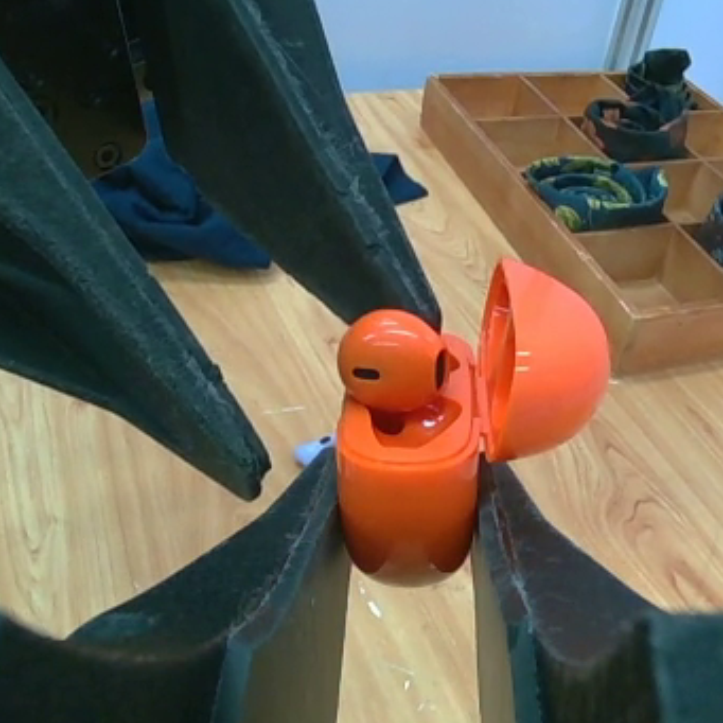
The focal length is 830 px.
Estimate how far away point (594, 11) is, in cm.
87.1
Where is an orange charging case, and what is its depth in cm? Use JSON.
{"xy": [514, 399], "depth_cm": 10.7}
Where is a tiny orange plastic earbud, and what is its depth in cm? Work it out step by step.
Location: (393, 357)
Endpoints: (338, 361), (446, 361)
Apparent size = 446 − 338 = 108 px
Real size ≈ 1.6 cm
Depth = focal length × real size ÷ apparent size = 830 × 1.6 ÷ 108 = 12.3 cm
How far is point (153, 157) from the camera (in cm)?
51.4
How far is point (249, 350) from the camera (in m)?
0.485
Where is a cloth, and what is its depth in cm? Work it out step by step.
Location: (594, 194)
Endpoints: (539, 194), (666, 194)
Apparent size = 666 − 539 = 127 px
Real size ≈ 8.8 cm
Depth = focal length × real size ÷ apparent size = 830 × 8.8 ÷ 127 = 57.5 cm
